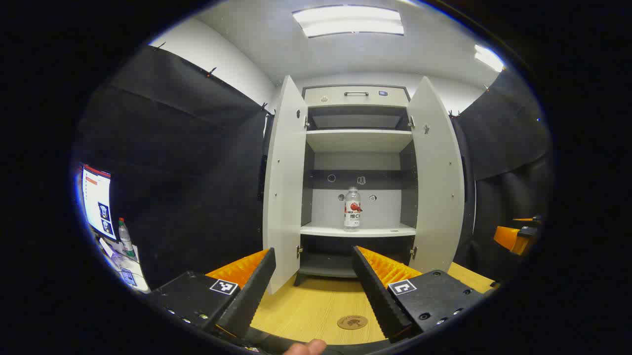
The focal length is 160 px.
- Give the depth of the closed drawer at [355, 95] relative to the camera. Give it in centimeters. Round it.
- 62 centimeters
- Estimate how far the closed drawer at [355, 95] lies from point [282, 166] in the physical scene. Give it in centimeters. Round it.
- 52 centimeters
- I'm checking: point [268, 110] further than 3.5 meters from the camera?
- nope
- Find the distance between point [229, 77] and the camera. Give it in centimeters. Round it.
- 119 centimeters
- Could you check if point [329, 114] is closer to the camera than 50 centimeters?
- nope
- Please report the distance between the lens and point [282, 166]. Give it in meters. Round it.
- 0.42 meters
